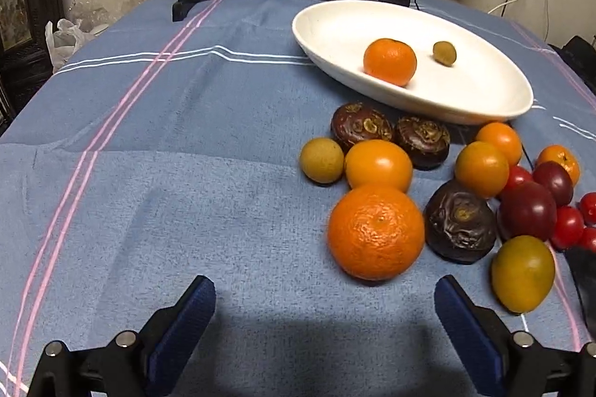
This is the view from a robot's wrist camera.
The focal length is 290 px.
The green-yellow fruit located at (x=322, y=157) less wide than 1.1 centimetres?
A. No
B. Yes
A.
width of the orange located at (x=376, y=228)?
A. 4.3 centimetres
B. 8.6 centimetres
A.
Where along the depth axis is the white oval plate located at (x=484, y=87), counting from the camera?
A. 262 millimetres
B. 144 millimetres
A.
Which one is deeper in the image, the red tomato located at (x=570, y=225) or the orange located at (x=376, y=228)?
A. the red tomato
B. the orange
A.
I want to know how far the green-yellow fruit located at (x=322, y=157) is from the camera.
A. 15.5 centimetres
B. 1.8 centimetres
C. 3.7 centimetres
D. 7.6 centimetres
A.
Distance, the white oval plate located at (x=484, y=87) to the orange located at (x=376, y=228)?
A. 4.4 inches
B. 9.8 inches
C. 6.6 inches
B.
